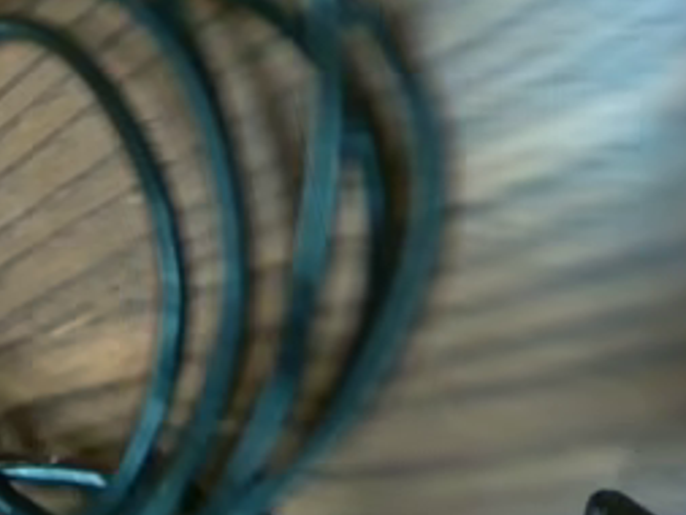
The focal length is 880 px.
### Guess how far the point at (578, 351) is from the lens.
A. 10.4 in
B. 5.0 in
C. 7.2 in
B

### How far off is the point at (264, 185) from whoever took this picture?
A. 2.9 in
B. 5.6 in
B

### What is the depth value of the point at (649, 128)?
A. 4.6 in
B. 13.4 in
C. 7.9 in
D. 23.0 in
A

